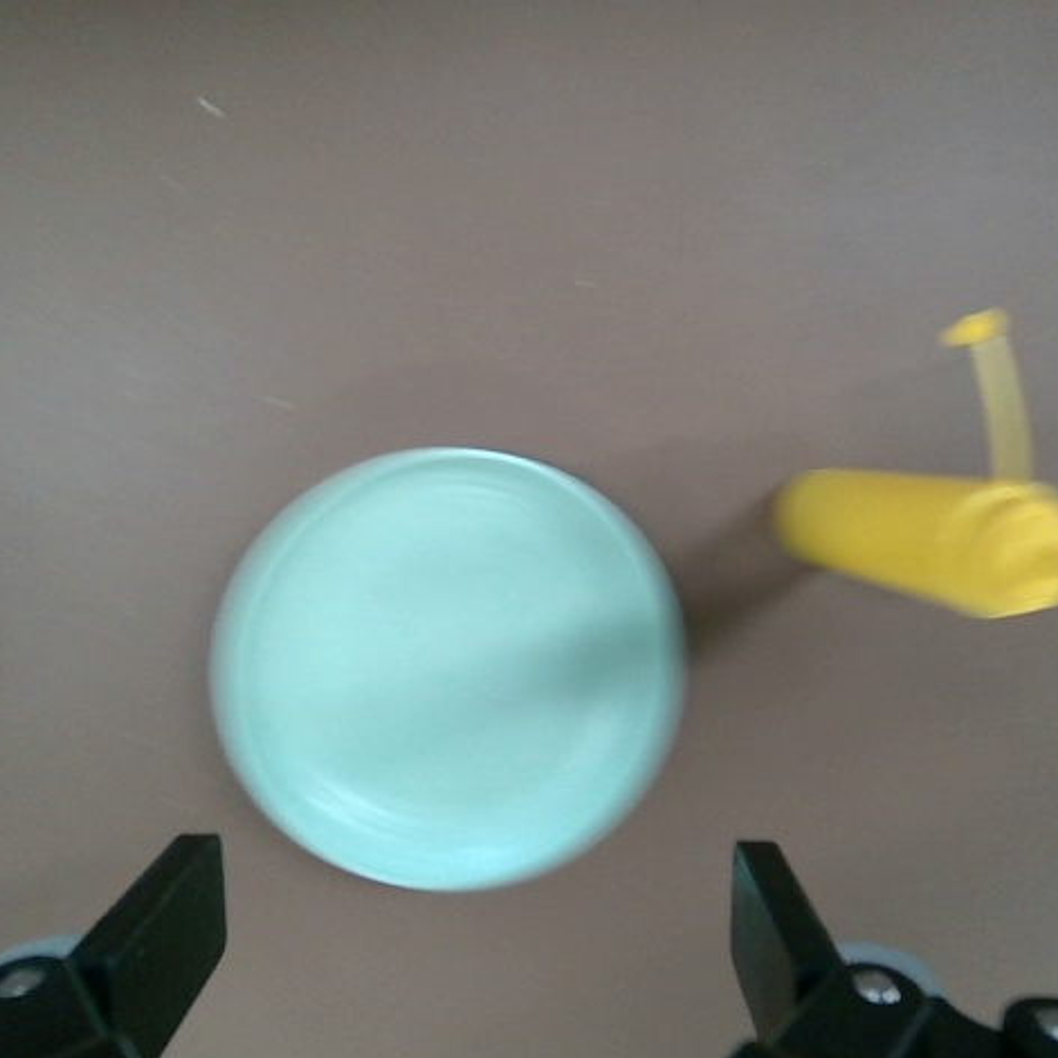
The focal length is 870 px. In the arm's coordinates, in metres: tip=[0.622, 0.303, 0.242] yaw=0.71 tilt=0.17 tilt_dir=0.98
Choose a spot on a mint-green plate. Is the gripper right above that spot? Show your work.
Mint-green plate: at (445, 663)
Spot straight below the gripper: (433, 637)
Gap right in the image ≈ 0.007 m
Gap up in the image ≈ -0.012 m
Image right, in the arm's axes = (cos(yaw), sin(yaw)) = (cos(0.71), sin(0.71)) = (0.758, 0.652)
Image up, in the arm's axes = (-sin(yaw), cos(yaw)) = (-0.652, 0.758)
Move = gap right · image right + gap up · image up = 0.007 · (0.758, 0.652) + (-0.012) · (-0.652, 0.758) = (0.013, -0.005) m
Goal = tip + move = (0.622, 0.303) + (0.013, -0.005) = (0.635, 0.298) m
Length of the move = √(0.013² + (-0.005)²) = 0.014 m
Lined up (within 0.02 m)? 0.014 < 0.02, so yes
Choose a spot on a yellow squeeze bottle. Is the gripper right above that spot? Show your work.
Yellow squeeze bottle: at (991, 549)
Spot straight below the gripper: (433, 637)
Gap right in the image ≈ 0.179 m
Gap up in the image ≈ 0.047 m
Image right, in the arm's axes = (cos(yaw), sin(yaw)) = (cos(0.71), sin(0.71)) = (0.758, 0.652)
Image up, in the arm's axes = (-sin(yaw), cos(yaw)) = (-0.652, 0.758)
Move = gap right · image right + gap up · image up = 0.179 · (0.758, 0.652) + 0.047 · (-0.652, 0.758) = (0.105, 0.152) m
Goal = tip + move = (0.622, 0.303) + (0.105, 0.152) = (0.727, 0.455) m
Length of the move = √(0.105² + 0.152²) = 0.185 m
Lined up (within 0.02 m)? 0.185 ≥ 0.02, so no
